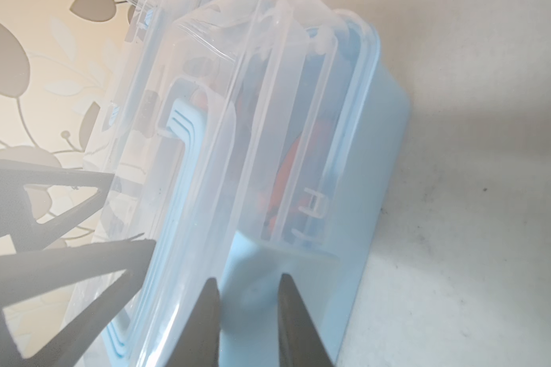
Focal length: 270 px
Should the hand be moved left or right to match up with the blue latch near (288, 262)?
right
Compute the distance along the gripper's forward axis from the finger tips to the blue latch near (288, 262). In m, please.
0.007 m
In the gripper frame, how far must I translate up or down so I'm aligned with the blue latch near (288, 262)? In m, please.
0.007 m up
